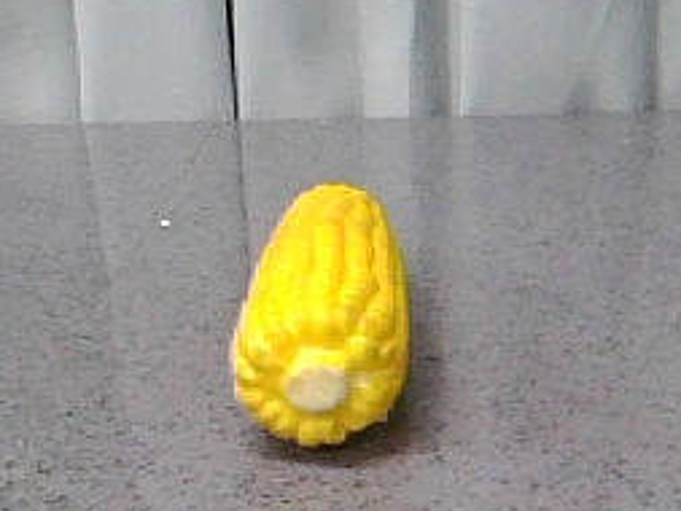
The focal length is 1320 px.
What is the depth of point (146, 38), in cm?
76.3
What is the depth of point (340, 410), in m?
0.363
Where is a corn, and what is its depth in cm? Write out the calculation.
Location: (321, 334)
Edge pixels: (240, 314), (407, 314)
Size in the image = 407 - 240 = 167 px
Physical size ≈ 4.8 cm
Distance from the camera = focal length × physical size / size in the image = 1320 × 4.8 / 167 = 37.9 cm
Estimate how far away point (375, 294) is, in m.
0.377
